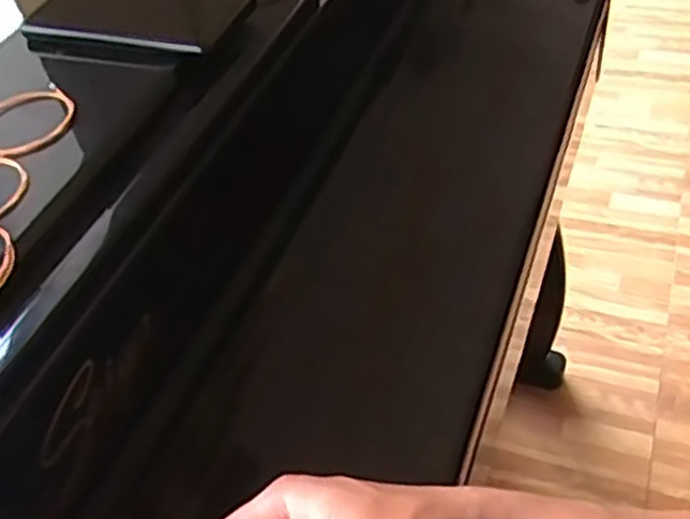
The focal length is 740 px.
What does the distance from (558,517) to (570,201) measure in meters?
1.389

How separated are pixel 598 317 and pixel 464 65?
665 mm

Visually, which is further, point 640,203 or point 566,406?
point 640,203

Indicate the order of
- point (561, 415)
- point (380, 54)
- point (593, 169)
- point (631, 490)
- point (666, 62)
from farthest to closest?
point (666, 62)
point (593, 169)
point (561, 415)
point (631, 490)
point (380, 54)

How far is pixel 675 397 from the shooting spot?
4.263 feet

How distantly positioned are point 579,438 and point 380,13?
78.8 cm

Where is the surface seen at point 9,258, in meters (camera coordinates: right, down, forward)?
(-0.172, 0.000, 0.375)

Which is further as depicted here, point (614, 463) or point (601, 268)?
point (601, 268)

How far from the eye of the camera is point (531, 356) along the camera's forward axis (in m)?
1.327

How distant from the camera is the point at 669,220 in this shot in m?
1.572

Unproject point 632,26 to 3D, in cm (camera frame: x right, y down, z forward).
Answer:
(79.3, -64.3, 204.7)

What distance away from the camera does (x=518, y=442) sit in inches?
51.12

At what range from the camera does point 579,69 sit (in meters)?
0.907

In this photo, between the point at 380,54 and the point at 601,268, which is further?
the point at 601,268

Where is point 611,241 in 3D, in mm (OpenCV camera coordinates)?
(558, -37, 1555)

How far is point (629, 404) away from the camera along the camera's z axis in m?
1.308

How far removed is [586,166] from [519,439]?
0.737 m

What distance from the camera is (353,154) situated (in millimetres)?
1221

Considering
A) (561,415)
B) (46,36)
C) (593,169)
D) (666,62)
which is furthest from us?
(666,62)

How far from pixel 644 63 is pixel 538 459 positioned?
1.150 m

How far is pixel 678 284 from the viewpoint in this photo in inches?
57.52

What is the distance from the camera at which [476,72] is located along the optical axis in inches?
39.05

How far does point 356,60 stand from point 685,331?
2.693 ft
